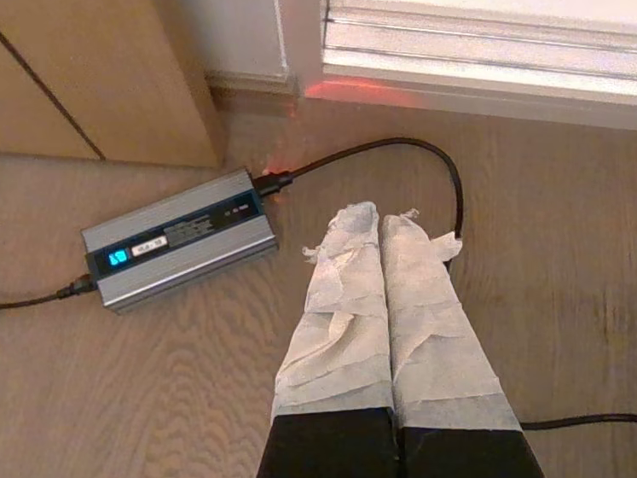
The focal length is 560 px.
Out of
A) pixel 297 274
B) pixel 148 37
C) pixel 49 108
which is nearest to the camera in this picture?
pixel 148 37

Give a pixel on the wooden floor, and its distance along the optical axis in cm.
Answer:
(626, 276), 74.7 cm

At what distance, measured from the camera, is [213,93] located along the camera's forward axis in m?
0.798

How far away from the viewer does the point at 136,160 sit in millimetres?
770

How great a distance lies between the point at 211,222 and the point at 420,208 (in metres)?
0.284

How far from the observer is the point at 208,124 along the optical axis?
68.3 cm

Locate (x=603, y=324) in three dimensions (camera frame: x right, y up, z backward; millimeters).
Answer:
(372, -112, -726)

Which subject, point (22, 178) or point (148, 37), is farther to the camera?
point (22, 178)

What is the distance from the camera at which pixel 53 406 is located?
70.0cm

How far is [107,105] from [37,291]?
0.283 metres

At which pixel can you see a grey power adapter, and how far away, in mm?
(180, 238), 706 mm

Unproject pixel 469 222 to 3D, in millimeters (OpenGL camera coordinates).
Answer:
(207, 23, -772)

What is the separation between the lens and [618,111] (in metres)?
0.786

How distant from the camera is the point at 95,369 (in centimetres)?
71.4

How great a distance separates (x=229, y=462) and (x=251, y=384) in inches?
3.79

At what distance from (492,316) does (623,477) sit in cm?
24.4

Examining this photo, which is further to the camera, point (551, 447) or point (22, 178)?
point (22, 178)

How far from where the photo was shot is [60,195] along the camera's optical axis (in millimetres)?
782

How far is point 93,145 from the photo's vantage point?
73.7 cm
